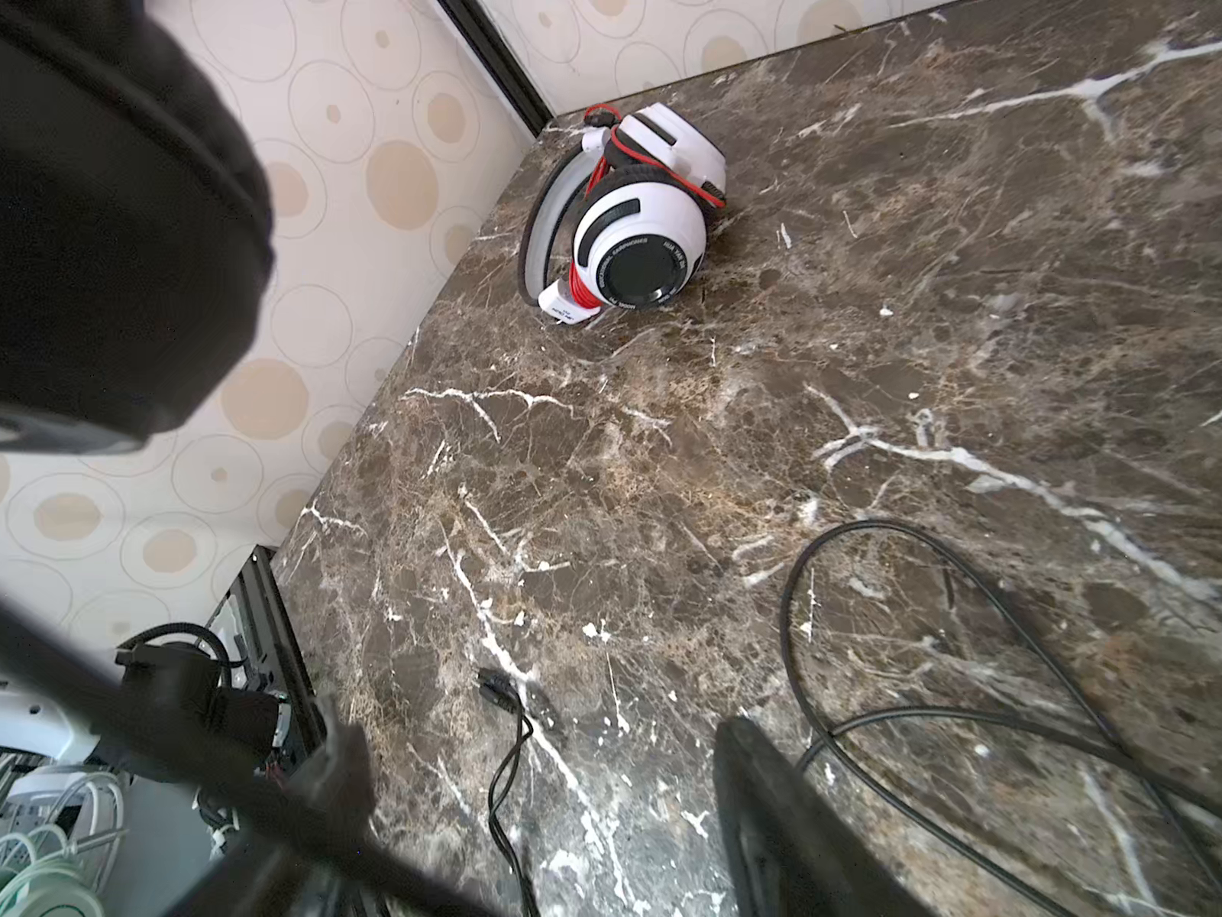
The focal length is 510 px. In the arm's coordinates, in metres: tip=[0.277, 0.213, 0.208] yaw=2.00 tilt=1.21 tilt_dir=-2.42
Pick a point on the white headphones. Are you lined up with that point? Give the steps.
White headphones: at (645, 166)
Where the gripper would land, going straight down: (821, 812)
Gap right in the picture: about 0.019 m, ignoring height (the point only appears left of the landing spot because of the viewpoint)
Gap up in the picture: about 0.347 m
Picture right, in the arm's axes = (cos(yaw), sin(yaw)) = (cos(2.00), sin(2.00)) = (-0.416, 0.909)
Picture up, in the arm's axes = (-sin(yaw), cos(yaw)) = (-0.909, -0.416)
Move = gap right * picture right + gap up * picture up = 0.019 * (-0.416, 0.909) + 0.347 * (-0.909, -0.416) = (-0.323, -0.127) m
Goal = tip + move = (0.277, 0.213) + (-0.323, -0.127) = (-0.046, 0.086) m
Length of the move = sqrt((-0.323)^2 + (-0.127)^2) = 0.347 m
Lined up (within 0.02 m)? 0.347 >= 0.02, so no
